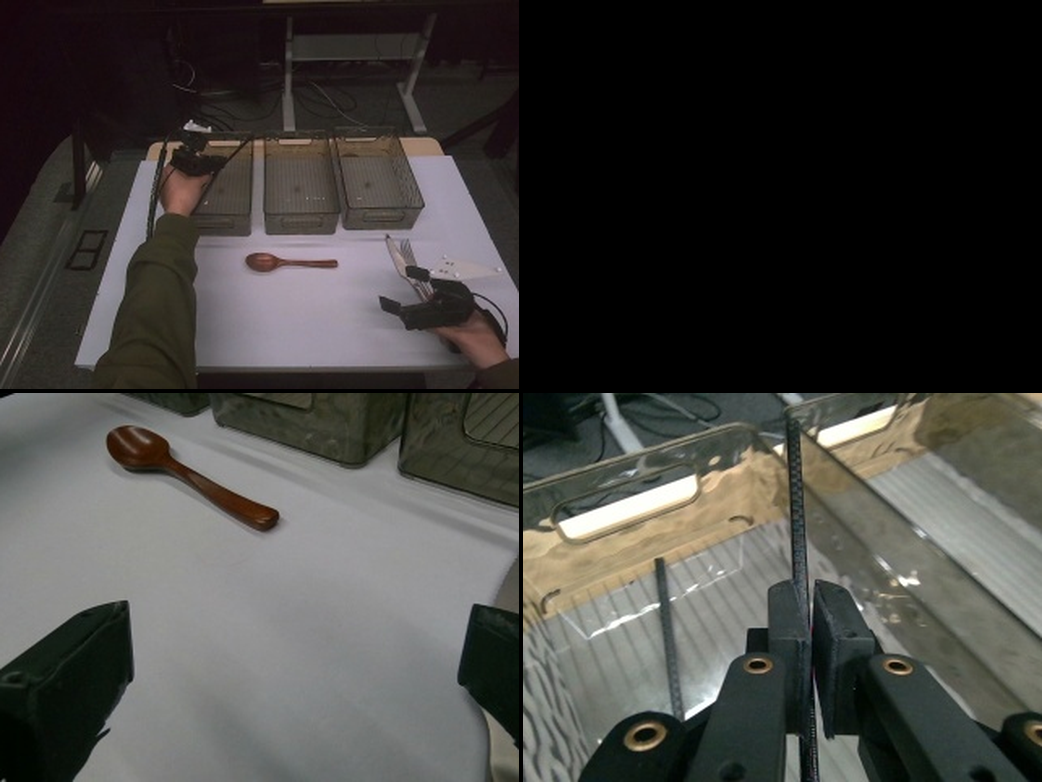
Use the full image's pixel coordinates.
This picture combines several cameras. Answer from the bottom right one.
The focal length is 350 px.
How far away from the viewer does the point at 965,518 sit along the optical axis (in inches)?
11.28

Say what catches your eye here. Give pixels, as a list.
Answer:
- thin black rod (794, 497)

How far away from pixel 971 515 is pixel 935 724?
0.913 ft

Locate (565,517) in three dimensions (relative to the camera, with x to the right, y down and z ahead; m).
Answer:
(-0.117, -0.038, 0.187)

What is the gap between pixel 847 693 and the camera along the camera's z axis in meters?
0.080

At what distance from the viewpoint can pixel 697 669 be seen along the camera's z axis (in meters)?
0.200

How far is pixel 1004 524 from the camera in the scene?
0.286 meters

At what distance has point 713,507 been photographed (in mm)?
240

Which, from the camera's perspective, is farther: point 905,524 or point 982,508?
point 982,508

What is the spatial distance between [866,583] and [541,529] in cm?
17.2

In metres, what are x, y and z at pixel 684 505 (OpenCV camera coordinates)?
(-0.064, -0.053, 0.227)

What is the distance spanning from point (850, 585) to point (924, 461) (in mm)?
200

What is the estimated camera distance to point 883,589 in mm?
165

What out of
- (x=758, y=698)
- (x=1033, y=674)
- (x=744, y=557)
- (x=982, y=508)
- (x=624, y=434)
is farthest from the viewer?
(x=624, y=434)

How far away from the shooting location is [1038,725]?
2.29 inches

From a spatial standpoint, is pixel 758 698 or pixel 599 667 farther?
pixel 599 667

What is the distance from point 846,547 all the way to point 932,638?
0.057 metres

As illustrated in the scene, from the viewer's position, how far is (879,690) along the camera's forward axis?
0.067 meters
